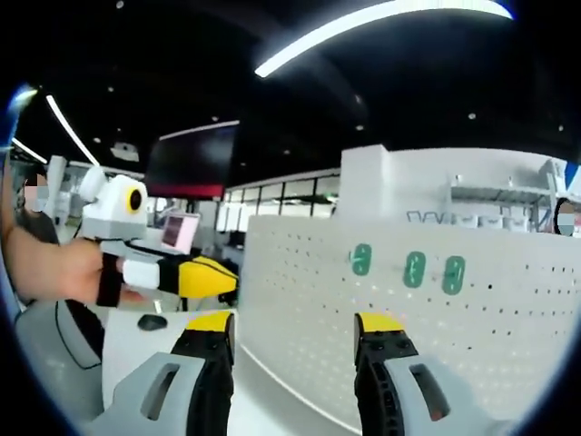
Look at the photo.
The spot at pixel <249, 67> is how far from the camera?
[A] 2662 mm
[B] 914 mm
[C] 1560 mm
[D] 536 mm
[C]
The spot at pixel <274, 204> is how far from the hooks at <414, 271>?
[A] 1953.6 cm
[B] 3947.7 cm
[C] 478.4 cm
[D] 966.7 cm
[C]
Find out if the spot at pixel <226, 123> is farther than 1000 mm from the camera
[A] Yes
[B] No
[B]
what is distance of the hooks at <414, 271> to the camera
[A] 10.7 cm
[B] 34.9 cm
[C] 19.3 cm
[C]
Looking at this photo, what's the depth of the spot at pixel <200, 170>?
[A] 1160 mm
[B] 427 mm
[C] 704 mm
[C]
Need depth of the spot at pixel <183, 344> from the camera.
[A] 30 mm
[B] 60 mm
[B]
